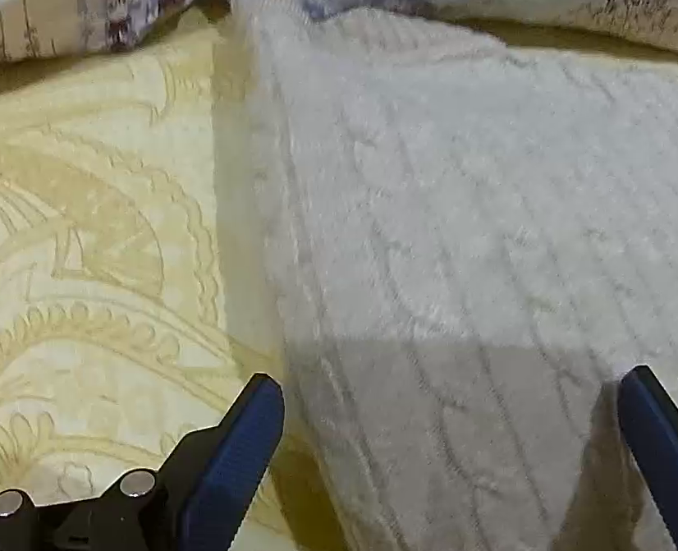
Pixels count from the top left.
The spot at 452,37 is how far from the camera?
8.0 inches
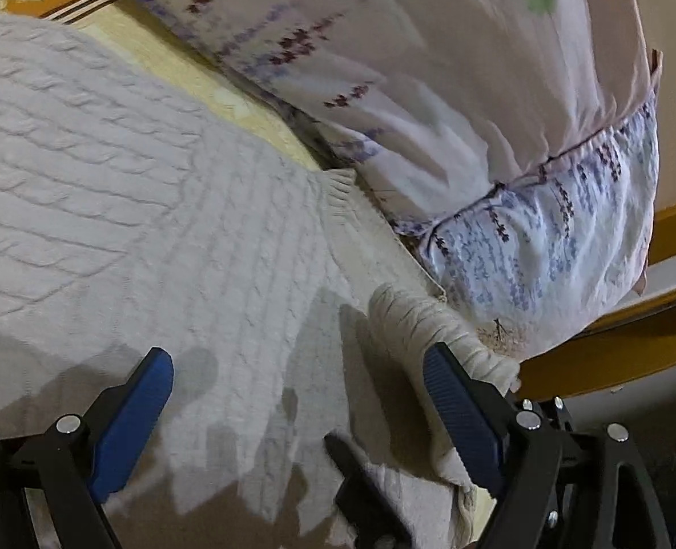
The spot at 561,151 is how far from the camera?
11.2 inches
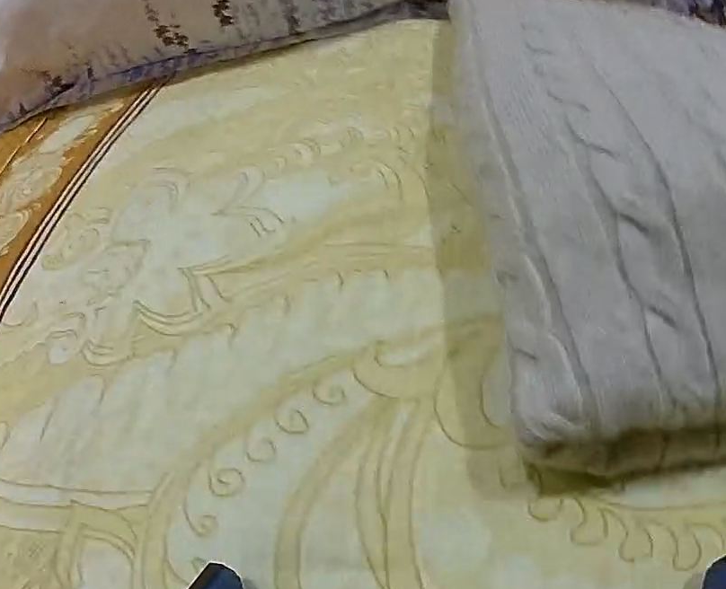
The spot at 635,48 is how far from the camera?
5.8 inches
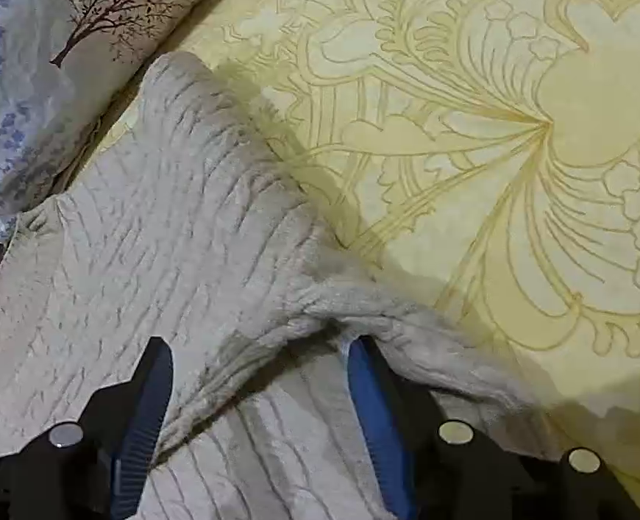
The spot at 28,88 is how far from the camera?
8.5 inches
